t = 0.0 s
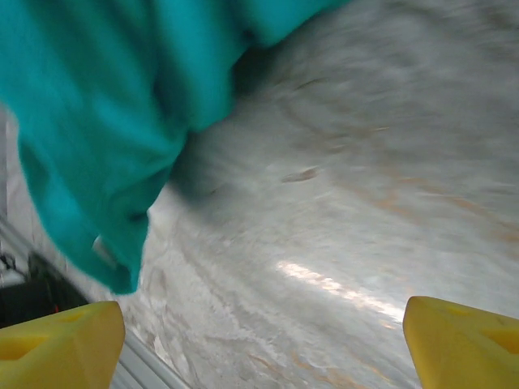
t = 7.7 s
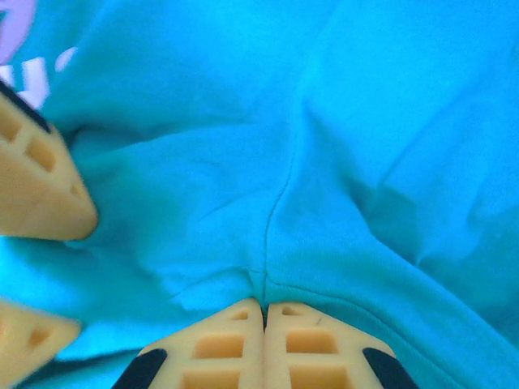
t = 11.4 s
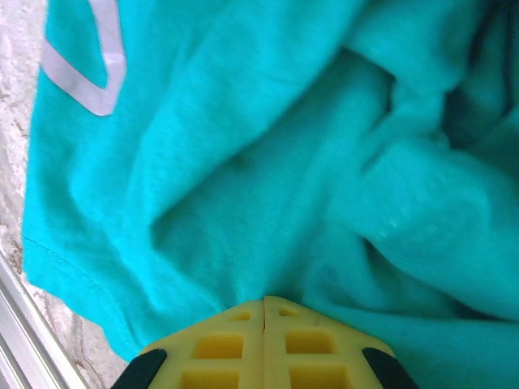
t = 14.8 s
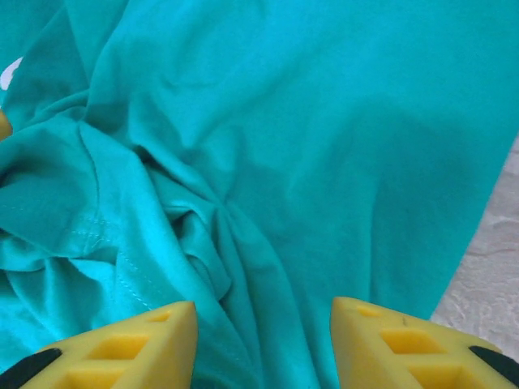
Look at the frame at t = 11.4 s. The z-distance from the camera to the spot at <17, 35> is 7.1 inches.
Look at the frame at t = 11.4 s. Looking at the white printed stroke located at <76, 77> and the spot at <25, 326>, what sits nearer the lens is the white printed stroke located at <76, 77>.
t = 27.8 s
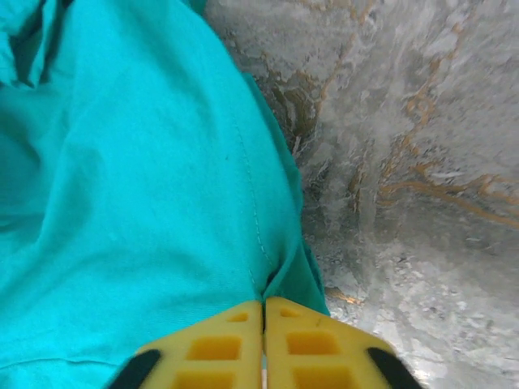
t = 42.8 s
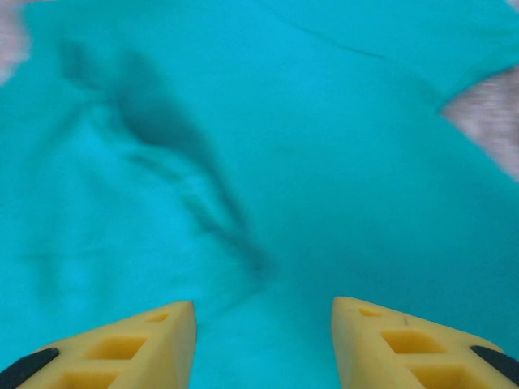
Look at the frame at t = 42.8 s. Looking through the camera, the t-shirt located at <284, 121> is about 7.0 inches away.
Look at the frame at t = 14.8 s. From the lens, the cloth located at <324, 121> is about 5.0 inches away.
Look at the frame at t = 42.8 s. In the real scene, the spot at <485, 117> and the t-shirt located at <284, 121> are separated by 4.4 inches, point to point.
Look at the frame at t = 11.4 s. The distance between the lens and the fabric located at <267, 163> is 3.6 inches.
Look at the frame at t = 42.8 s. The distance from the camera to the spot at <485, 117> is 6.8 inches.
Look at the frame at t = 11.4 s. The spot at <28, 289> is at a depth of 7.2 inches.
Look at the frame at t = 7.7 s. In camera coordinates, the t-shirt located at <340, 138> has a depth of 4.1 inches.
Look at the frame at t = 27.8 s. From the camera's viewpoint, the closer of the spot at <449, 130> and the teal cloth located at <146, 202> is the spot at <449, 130>.
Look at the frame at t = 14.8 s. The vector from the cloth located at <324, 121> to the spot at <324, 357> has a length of 3.7 inches.
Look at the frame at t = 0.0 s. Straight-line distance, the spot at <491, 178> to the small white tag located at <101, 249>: 7.8 inches.
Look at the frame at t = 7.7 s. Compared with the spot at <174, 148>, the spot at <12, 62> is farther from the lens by 0.8 inches.
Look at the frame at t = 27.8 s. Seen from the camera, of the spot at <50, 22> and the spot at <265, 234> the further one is the spot at <50, 22>.
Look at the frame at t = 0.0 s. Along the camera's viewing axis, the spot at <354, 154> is 6.5 inches out.
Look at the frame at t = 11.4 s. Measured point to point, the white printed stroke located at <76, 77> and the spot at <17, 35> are 2.8 inches apart.
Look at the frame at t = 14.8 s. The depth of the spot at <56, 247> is 4.9 inches.
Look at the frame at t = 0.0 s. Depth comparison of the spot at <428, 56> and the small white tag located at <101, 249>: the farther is the small white tag located at <101, 249>.
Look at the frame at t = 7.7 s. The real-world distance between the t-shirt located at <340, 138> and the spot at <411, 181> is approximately 1.0 inches.
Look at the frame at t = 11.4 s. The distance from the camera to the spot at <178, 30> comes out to 4.2 inches.
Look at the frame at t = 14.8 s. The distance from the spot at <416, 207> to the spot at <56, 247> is 5.6 inches.
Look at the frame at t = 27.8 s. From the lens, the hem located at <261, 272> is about 4.8 inches away.
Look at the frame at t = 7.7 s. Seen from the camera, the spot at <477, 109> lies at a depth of 4.0 inches.
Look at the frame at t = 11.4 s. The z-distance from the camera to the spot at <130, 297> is 5.1 inches.
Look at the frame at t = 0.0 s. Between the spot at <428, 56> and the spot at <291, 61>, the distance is 3.0 inches.
